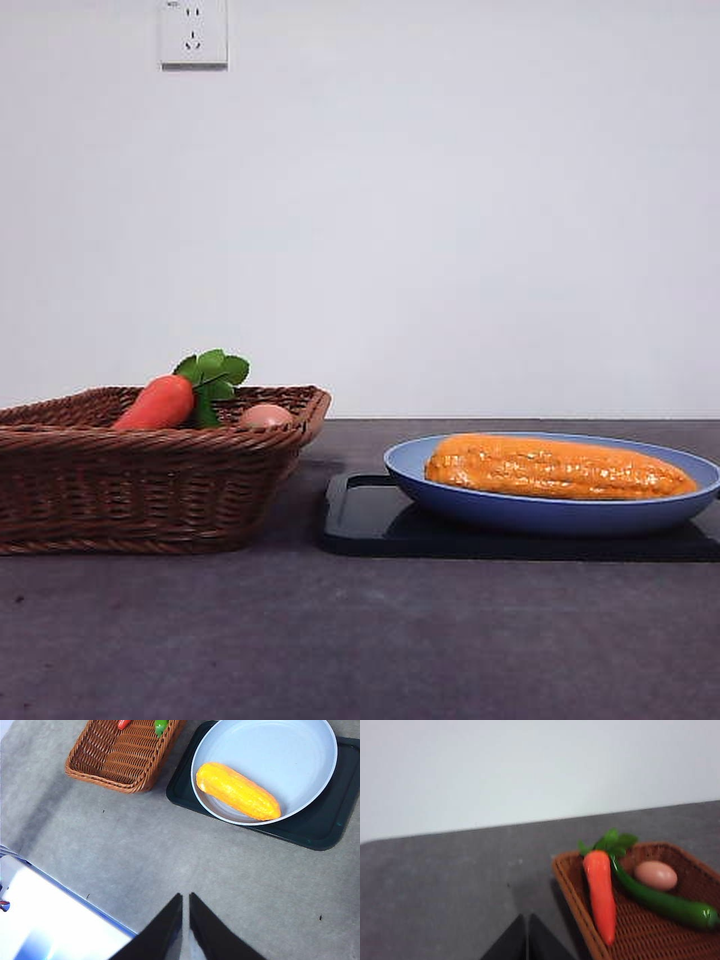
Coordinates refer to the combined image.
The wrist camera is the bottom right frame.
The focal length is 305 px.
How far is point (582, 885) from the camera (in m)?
0.46
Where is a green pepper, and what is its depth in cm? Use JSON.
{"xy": [664, 903], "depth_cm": 38.4}
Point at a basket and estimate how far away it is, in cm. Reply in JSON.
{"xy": [657, 957], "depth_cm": 34.0}
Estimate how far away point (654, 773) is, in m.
0.76
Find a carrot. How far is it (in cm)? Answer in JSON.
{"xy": [601, 892], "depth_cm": 38.9}
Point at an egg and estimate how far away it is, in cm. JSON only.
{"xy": [655, 875], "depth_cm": 42.9}
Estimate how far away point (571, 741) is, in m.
0.69
